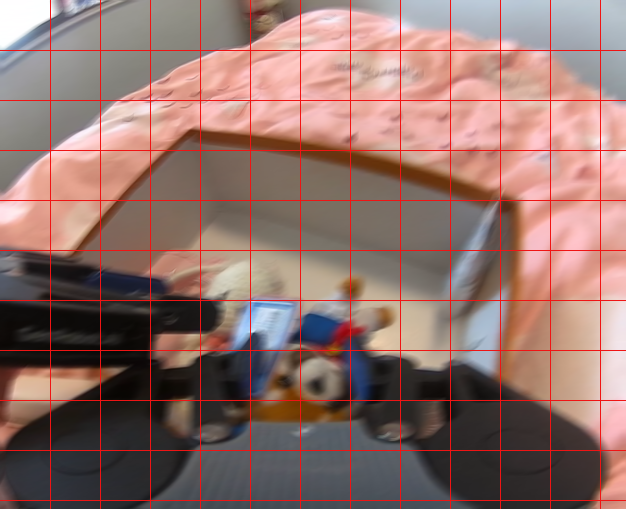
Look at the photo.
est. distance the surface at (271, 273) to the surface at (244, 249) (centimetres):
11
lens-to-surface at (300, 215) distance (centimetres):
31
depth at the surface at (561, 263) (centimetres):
21
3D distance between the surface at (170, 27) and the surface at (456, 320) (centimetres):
195
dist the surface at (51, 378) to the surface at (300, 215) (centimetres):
31
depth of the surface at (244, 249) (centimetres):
33
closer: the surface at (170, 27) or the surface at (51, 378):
surface at (51, 378)
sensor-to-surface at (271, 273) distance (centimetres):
22
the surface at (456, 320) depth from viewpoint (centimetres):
25
